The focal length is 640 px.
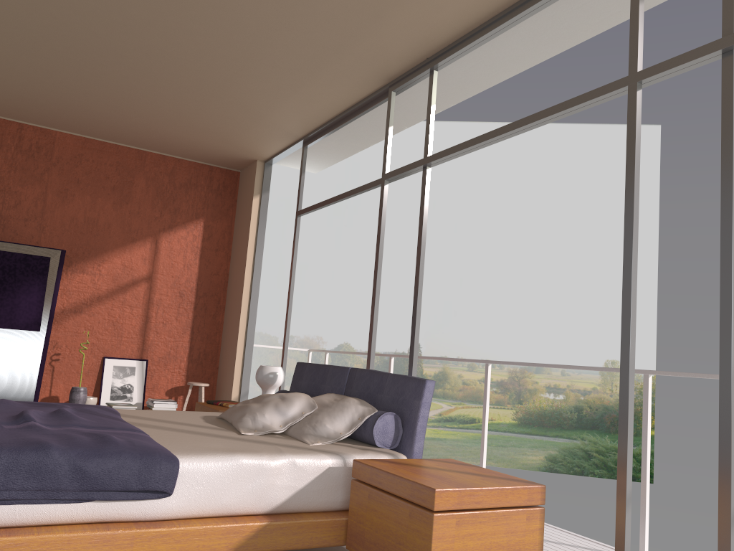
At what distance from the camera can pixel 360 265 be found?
79.6 ft

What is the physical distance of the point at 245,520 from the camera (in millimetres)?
2660

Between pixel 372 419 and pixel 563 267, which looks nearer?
pixel 372 419

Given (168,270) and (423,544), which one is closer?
(423,544)

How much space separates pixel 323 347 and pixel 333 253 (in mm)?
3614

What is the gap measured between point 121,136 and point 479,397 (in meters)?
18.3

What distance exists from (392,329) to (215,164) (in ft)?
54.9

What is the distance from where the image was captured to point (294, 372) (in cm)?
473

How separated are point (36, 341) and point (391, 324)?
18151 mm

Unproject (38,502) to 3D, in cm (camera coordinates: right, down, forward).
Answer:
(-120, 83, 231)

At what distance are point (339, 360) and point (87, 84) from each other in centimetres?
1908

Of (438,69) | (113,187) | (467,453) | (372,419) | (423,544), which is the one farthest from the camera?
(467,453)

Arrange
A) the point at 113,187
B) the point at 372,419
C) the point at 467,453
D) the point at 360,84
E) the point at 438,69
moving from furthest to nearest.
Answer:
the point at 467,453
the point at 113,187
the point at 360,84
the point at 438,69
the point at 372,419

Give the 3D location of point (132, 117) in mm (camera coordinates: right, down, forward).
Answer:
(-2275, -1537, 6180)

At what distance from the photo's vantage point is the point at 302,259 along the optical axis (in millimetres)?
24679

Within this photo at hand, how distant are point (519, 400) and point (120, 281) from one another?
1819cm

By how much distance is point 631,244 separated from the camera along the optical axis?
2828 millimetres

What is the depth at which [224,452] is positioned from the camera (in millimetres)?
2741

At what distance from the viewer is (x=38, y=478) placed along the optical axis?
2292 mm

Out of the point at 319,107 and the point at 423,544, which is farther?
the point at 319,107

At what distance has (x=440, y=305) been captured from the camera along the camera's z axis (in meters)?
23.6

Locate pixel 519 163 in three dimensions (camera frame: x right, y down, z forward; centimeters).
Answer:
(571, -421, 2384)

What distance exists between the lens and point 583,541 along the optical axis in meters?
3.69
